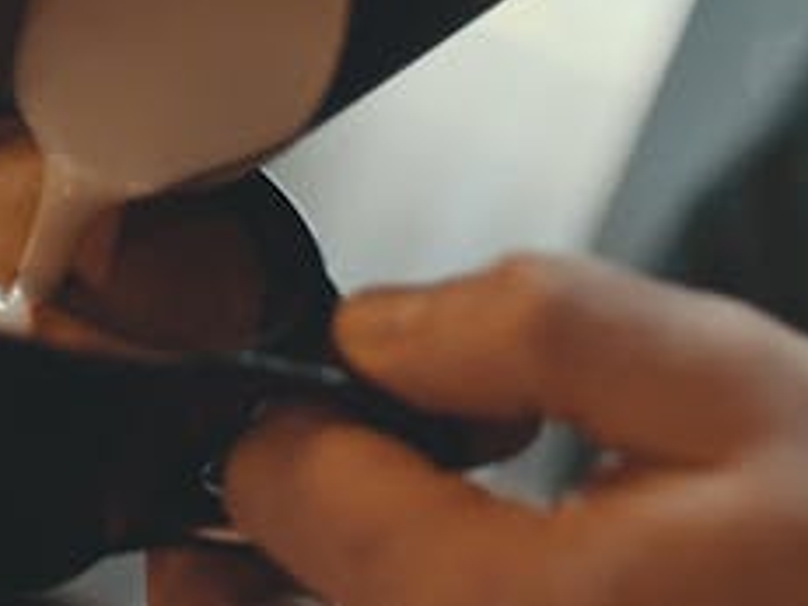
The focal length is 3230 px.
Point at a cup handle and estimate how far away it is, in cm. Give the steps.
Position in the image: (376, 411)
Endpoints: (236, 362), (508, 453)
Span in the image = sqrt((508 - 236)**2 + (453 - 362)**2) = 287 px
Physical span ~ 4.2 cm
Distance from the camera = focal length * physical span / span in the image = 3230 * 4.2 / 287 = 47.3 cm
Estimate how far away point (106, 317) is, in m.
0.534
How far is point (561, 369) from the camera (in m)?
0.454
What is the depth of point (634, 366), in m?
0.449
